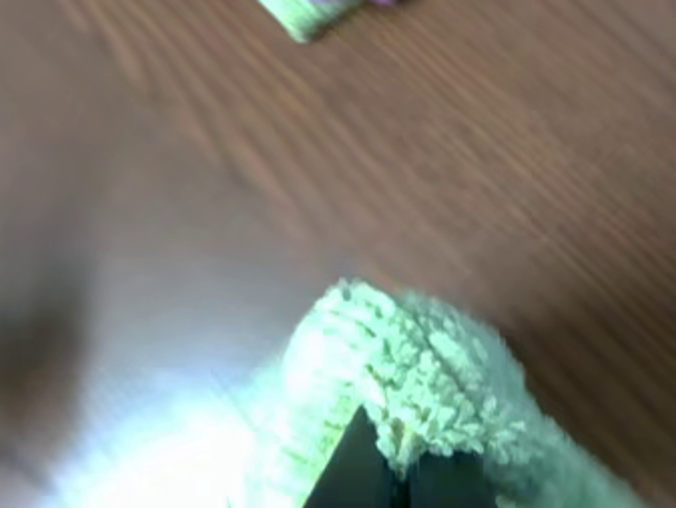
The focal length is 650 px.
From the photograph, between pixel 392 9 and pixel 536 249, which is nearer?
pixel 536 249

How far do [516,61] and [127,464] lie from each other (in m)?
0.30

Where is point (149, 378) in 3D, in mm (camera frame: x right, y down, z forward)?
(-100, 66, 365)

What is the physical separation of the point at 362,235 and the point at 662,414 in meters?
0.17

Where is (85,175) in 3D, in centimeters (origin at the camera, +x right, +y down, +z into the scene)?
(-15.0, -4.7, 40.1)

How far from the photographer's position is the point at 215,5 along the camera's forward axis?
0.40m

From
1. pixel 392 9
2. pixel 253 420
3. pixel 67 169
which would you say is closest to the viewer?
pixel 253 420

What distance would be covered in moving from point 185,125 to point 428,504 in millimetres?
355

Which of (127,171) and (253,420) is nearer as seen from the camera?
(253,420)

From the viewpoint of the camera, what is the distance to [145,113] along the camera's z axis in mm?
400

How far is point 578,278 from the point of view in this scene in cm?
31.6

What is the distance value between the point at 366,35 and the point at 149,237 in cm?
17.0

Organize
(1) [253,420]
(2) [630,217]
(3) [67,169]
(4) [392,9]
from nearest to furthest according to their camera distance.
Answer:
(2) [630,217], (1) [253,420], (4) [392,9], (3) [67,169]

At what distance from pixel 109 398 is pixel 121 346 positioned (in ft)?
0.09

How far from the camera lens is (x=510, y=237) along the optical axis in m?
0.33

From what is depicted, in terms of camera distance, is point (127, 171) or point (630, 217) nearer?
point (630, 217)

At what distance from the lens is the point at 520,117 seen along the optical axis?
339 millimetres

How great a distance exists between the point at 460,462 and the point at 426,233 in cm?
27.1

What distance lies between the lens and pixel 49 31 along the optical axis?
43.2 cm

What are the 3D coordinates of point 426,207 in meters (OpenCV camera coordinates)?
(0.047, -0.025, 0.343)

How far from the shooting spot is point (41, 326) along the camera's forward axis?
388mm

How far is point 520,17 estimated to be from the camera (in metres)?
0.35

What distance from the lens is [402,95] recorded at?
359 millimetres
